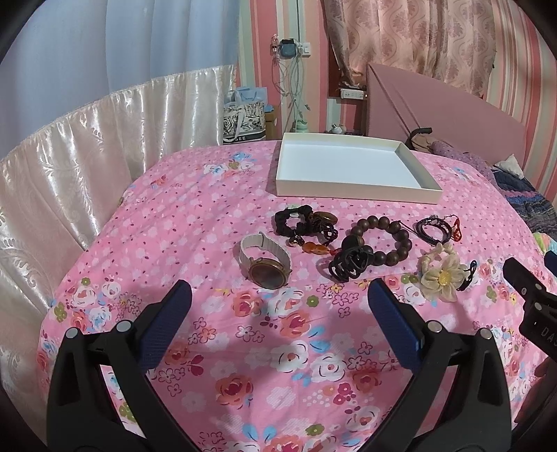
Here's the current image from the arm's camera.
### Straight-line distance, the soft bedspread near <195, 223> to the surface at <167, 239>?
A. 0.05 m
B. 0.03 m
A

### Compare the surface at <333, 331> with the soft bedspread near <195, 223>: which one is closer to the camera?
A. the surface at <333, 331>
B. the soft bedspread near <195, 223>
A

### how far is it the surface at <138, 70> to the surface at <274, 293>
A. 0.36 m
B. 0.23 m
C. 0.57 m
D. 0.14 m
C

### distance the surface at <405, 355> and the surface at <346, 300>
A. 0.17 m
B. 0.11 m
A

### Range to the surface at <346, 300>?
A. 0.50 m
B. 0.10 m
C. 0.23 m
C

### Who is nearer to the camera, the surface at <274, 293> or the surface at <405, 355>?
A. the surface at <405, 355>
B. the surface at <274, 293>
A

